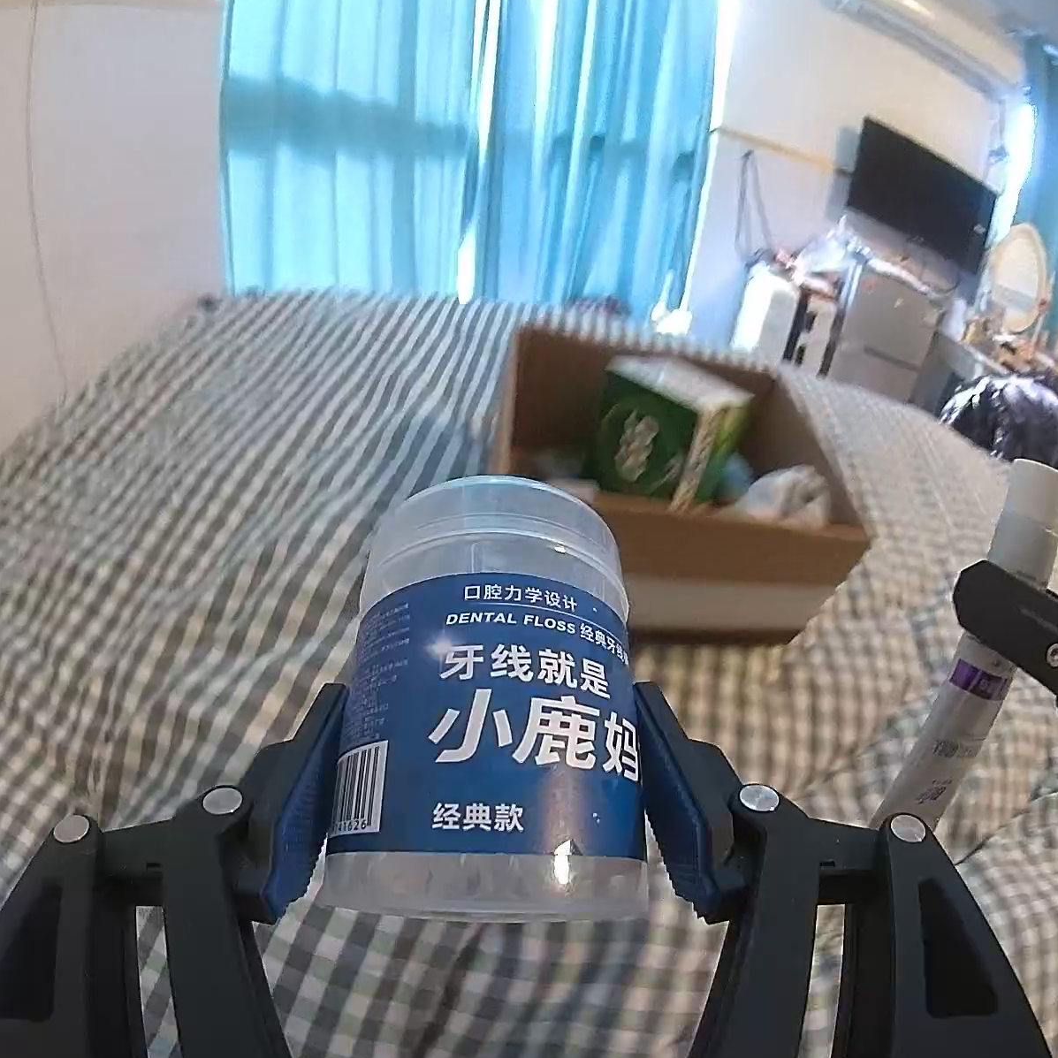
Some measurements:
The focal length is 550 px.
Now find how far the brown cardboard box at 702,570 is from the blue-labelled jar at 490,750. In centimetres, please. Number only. 21.9
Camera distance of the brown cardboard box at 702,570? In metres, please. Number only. 0.265
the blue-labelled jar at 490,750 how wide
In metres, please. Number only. 0.051
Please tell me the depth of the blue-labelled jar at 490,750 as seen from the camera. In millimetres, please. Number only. 78
